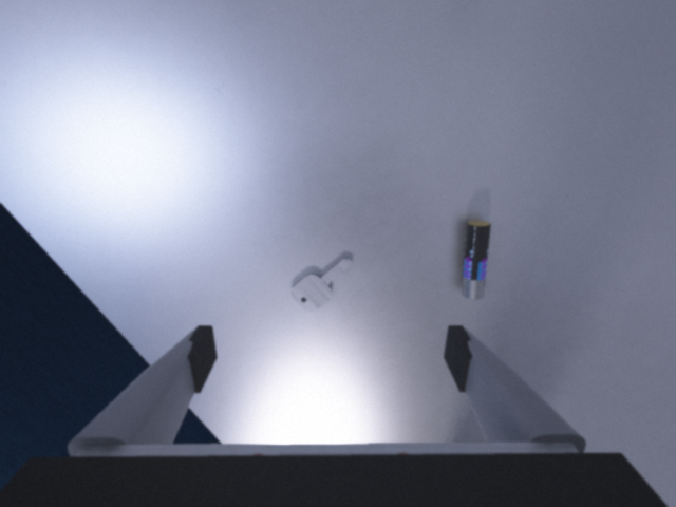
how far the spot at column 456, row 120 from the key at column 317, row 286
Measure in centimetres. 13.4 centimetres
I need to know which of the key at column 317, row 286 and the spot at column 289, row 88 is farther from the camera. The key at column 317, row 286
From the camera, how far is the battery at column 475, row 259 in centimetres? 21.4 centimetres
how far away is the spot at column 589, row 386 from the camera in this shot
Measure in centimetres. 26.7 centimetres
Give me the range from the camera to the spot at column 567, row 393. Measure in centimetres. 26.9 centimetres
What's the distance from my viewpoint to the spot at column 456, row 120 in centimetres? 19.9 centimetres
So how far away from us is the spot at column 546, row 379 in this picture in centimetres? 26.4 centimetres
